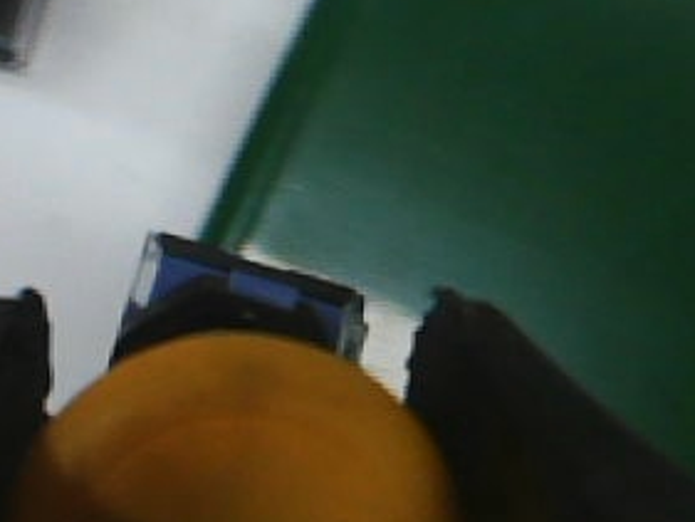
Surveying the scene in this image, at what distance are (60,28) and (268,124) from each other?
0.089 m

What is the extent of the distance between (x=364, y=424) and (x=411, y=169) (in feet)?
0.412

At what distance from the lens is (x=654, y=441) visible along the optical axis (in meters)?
0.227

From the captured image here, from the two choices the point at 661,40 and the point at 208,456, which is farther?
the point at 661,40

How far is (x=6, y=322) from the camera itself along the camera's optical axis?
0.114 meters

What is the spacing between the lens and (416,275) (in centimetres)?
22.5

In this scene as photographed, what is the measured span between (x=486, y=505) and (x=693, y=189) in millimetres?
138

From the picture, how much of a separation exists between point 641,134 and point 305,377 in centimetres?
14.1

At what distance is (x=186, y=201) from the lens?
29.0cm

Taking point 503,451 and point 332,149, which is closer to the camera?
point 503,451

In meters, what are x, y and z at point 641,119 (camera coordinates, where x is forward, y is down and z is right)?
(0.230, -0.026, 0.054)

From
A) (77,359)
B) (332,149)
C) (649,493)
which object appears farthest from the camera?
(77,359)

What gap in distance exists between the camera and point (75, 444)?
101 mm

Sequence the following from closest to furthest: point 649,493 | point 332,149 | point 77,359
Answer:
point 649,493
point 332,149
point 77,359

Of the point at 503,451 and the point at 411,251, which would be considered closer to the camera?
the point at 503,451

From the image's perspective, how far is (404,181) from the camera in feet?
0.738

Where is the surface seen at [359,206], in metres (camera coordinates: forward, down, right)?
(0.224, -0.010, 0.002)

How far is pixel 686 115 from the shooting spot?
0.756ft

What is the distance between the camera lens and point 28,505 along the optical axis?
10.1 cm

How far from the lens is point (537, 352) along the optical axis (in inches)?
4.51

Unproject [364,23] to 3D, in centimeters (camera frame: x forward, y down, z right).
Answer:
(22.5, -4.4, 0.3)

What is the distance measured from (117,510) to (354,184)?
13.1 centimetres

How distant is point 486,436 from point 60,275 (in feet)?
0.642
